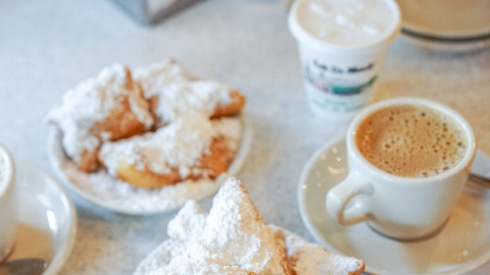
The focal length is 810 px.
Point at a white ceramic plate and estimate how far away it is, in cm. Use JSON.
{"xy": [140, 195], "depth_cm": 61.3}
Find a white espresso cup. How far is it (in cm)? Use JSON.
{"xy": [399, 191], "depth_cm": 53.0}
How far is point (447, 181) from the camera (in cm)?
52.3
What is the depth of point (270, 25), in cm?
78.4
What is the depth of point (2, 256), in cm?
58.1
